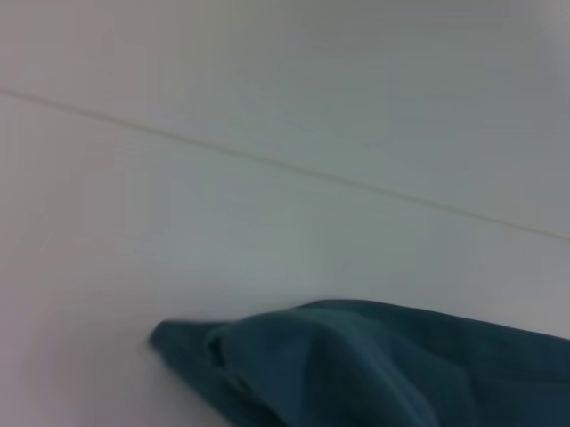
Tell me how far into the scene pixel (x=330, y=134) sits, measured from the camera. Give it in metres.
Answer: 0.414 m or so.
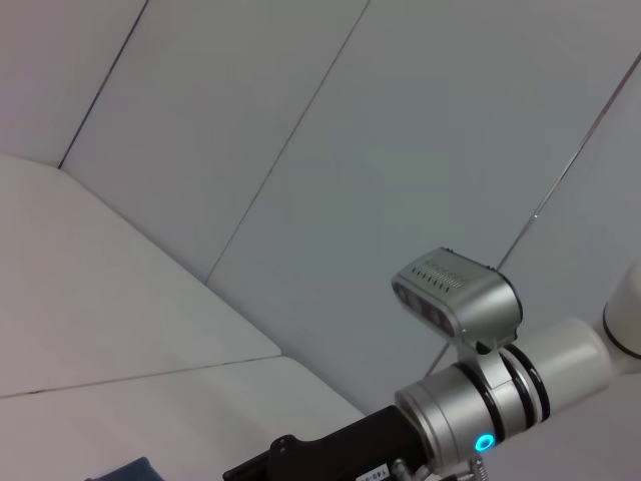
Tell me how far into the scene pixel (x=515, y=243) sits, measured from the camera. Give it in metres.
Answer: 0.832 m or so.
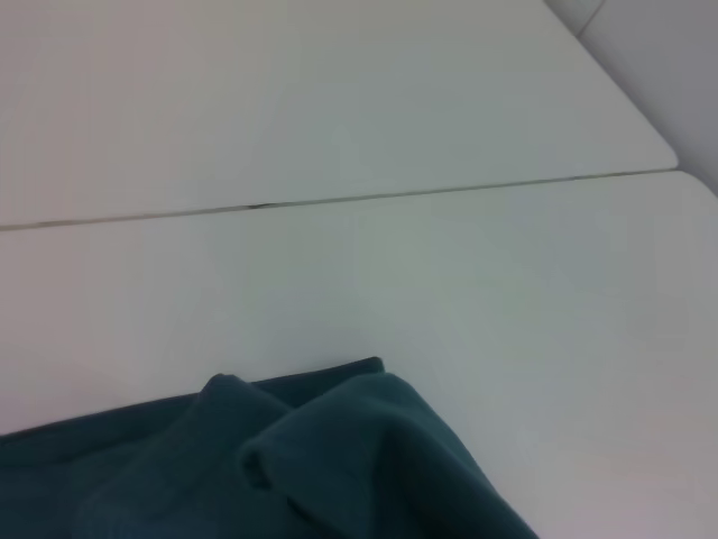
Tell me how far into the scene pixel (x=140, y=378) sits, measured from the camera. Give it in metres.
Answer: 0.300 m or so.
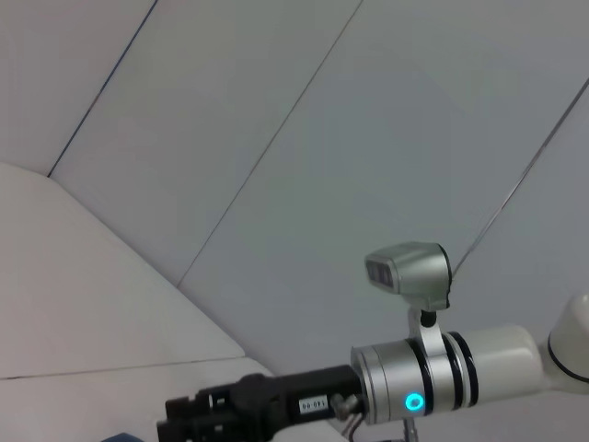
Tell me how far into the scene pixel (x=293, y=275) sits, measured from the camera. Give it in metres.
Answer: 0.932 m or so.
